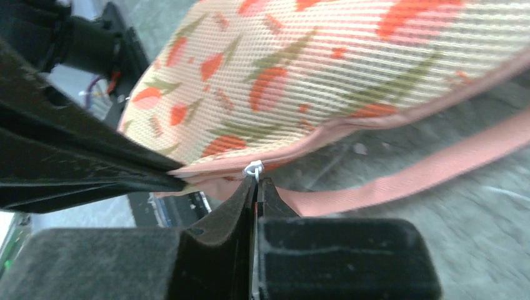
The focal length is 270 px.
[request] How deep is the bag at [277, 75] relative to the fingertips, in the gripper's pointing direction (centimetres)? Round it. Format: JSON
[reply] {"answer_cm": 4}
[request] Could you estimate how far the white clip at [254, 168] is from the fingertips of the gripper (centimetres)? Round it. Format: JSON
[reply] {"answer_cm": 1}
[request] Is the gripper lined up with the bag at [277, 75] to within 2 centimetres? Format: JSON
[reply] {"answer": false}
